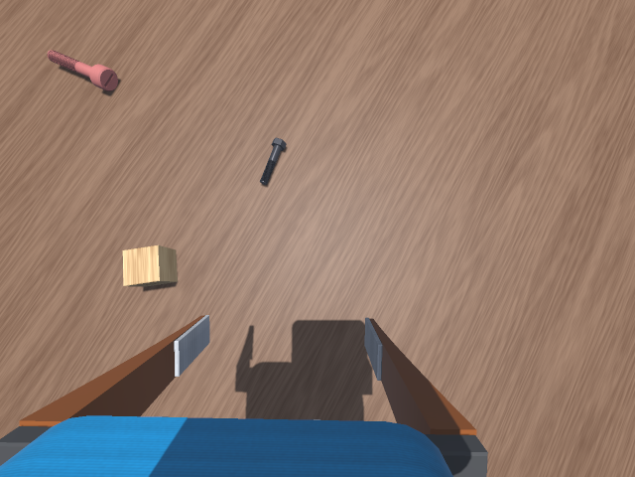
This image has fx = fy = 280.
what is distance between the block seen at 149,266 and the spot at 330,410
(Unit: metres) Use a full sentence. Between the block seen at 149,266 and the spot at 330,410, the distance is 0.20 meters.
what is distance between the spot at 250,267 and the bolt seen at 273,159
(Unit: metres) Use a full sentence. Between the spot at 250,267 and the bolt seen at 273,159, the distance is 0.11 meters.
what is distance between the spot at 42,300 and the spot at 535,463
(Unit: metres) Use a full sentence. Between the spot at 42,300 and the spot at 535,463, the distance is 0.46 meters.
